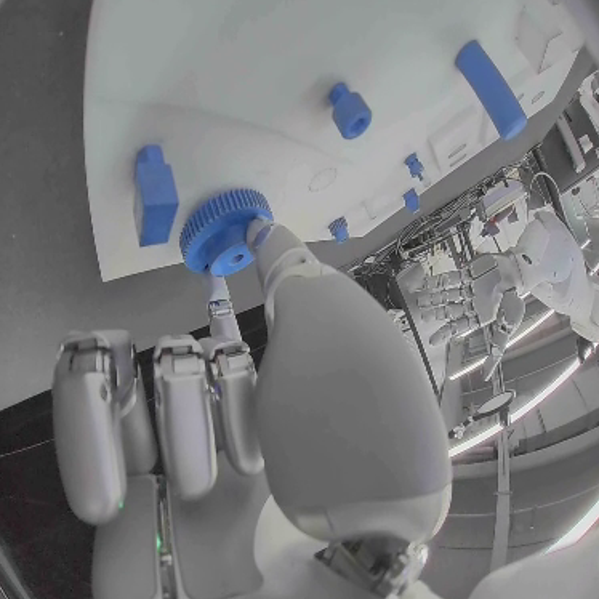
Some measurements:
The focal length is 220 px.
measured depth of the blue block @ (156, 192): 60 millimeters
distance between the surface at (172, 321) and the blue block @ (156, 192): 272 millimeters
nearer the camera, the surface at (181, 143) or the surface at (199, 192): the surface at (181, 143)
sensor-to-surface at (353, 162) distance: 149 millimeters
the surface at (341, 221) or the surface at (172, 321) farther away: the surface at (172, 321)
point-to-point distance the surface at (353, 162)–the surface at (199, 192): 110 millimeters
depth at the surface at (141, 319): 218 millimeters
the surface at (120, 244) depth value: 97 millimeters
